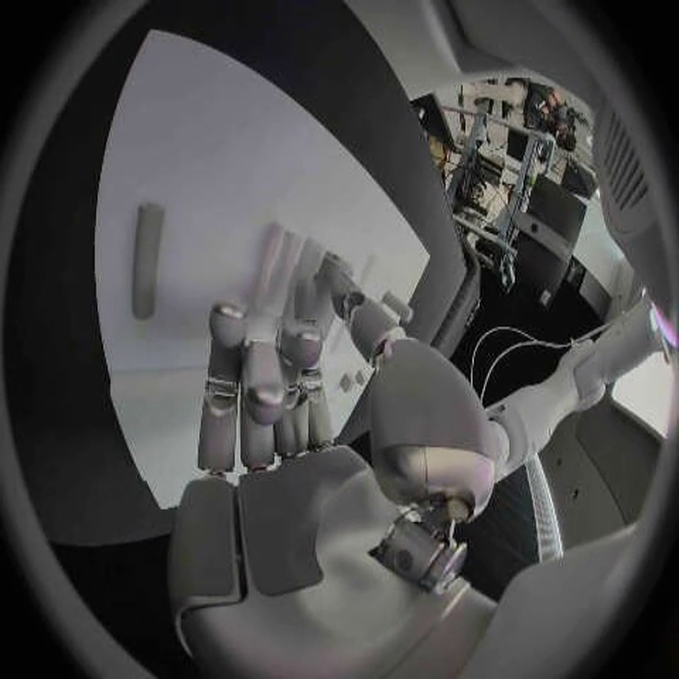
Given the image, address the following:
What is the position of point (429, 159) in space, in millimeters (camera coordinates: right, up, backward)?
(117, 175, -177)

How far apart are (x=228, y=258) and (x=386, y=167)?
0.155 metres

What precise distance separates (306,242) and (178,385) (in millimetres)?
131

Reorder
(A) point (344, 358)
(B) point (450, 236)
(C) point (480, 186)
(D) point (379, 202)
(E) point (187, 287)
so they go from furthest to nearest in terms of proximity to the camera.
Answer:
(C) point (480, 186) > (B) point (450, 236) > (A) point (344, 358) > (D) point (379, 202) > (E) point (187, 287)

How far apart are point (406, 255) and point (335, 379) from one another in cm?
17.4

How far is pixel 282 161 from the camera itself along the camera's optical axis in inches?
3.85

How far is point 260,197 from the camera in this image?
0.335ft

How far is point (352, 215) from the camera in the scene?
0.153 metres

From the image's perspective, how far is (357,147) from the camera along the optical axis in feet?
0.409

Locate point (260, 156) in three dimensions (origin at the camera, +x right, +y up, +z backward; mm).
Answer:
(-43, 86, -89)

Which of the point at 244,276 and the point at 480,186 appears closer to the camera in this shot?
the point at 244,276

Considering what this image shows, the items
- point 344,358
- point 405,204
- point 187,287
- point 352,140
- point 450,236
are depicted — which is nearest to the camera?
point 187,287

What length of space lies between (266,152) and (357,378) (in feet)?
0.878

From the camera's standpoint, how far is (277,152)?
93mm

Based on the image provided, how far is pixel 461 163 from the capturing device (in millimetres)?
735

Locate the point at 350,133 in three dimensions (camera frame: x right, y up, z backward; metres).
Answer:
(0.013, 0.126, -0.115)

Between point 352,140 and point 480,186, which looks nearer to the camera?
point 352,140

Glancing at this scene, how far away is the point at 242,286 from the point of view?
0.124m

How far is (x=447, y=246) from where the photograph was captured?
13.21 inches

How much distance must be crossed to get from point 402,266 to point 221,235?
0.735 ft

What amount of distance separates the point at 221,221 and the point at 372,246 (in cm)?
14.5

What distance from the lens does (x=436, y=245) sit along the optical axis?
0.297 meters

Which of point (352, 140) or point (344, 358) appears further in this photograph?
point (344, 358)
